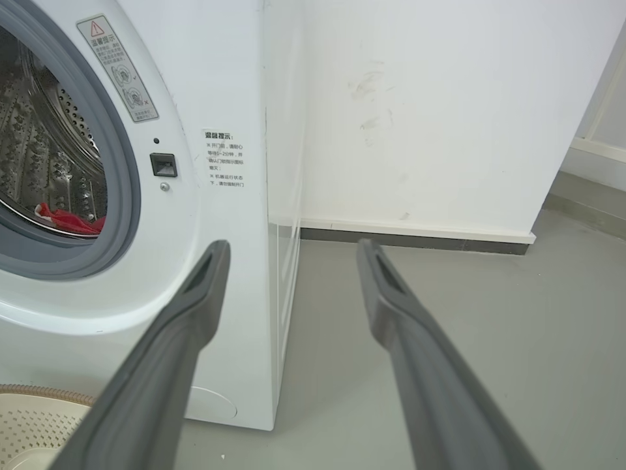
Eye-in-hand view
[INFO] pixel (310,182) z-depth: 92.8 cm
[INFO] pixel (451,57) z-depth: 72.3 cm
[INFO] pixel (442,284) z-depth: 88.6 cm
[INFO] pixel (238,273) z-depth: 33.2 cm
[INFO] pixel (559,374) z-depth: 67.6 cm
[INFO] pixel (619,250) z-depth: 104.0 cm
